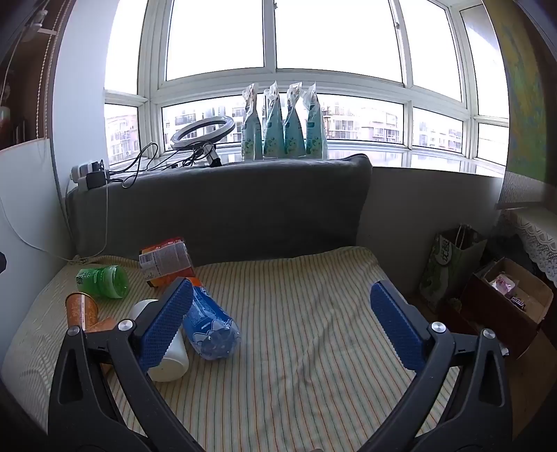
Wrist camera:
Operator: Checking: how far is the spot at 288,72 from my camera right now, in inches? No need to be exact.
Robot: 39 in
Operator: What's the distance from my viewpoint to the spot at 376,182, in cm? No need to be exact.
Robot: 46 cm
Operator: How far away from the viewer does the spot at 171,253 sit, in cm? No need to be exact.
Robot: 35 cm
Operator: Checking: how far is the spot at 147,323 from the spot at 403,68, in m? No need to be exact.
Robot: 1.66 m
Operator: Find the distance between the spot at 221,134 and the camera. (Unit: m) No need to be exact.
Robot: 0.65 m
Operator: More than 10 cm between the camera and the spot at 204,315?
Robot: yes
